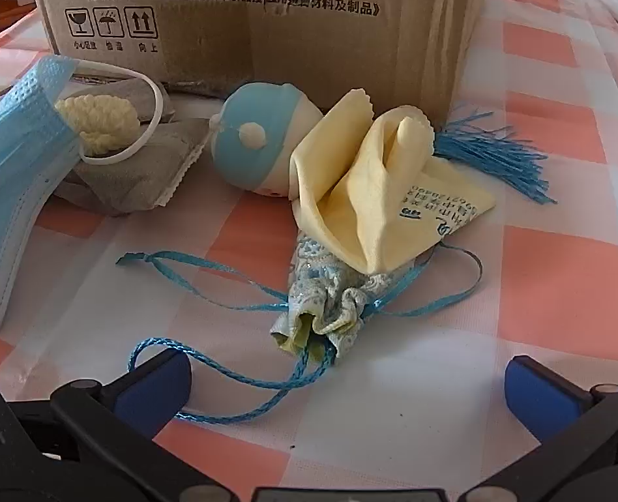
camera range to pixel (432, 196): 19.0 centimetres
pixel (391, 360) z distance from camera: 15.5 centimetres
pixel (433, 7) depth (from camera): 17.7 centimetres
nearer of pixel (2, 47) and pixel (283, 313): Pixel (283, 313)
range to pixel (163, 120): 21.0 centimetres
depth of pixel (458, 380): 14.8 centimetres
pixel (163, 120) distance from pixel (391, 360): 14.4 centimetres
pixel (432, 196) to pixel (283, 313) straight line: 7.8 centimetres
